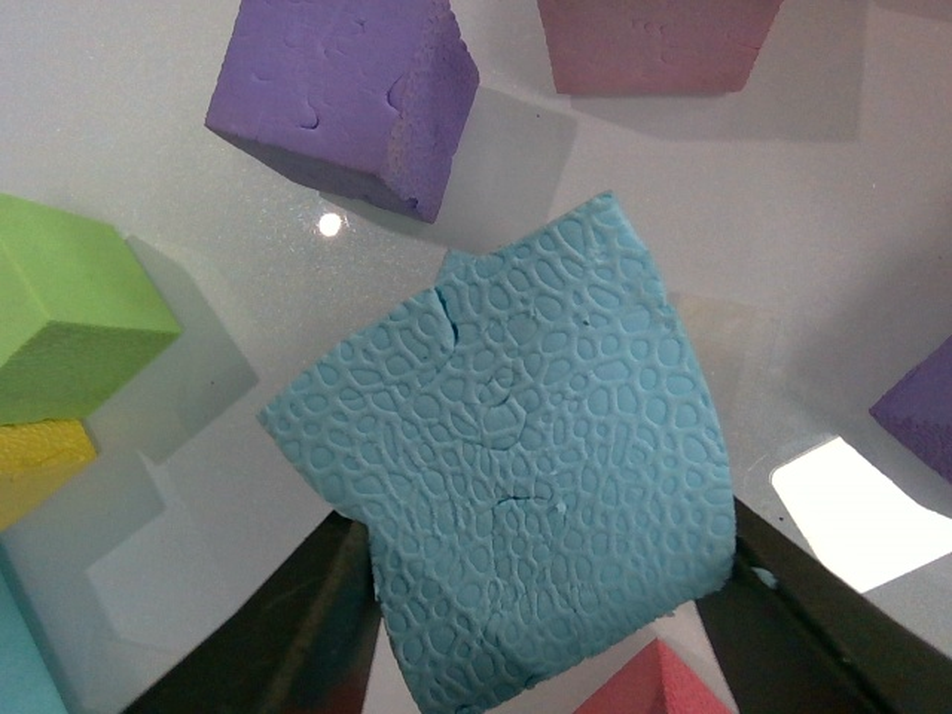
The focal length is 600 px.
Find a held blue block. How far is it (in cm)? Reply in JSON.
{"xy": [522, 476], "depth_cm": 8.2}
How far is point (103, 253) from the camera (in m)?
0.232
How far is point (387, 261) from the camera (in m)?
0.232
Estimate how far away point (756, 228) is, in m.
0.203
